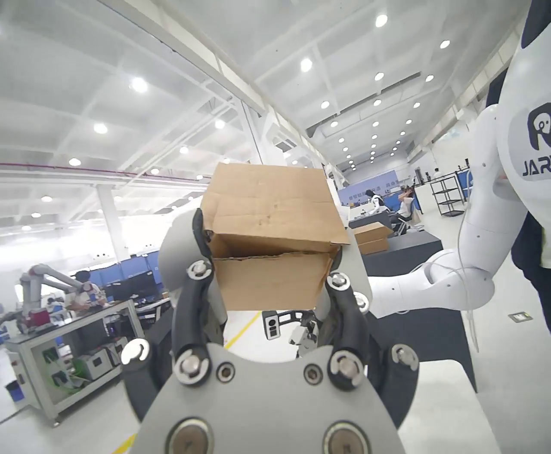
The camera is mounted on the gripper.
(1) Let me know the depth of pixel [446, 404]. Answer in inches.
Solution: 17.4 in.
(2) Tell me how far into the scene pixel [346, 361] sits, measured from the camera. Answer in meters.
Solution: 0.060 m.
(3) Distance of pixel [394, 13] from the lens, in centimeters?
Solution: 307.0 cm.
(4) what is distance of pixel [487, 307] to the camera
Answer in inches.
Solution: 64.0 in.
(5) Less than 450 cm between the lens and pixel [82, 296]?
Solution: Yes.
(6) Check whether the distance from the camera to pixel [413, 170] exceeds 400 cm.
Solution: Yes.
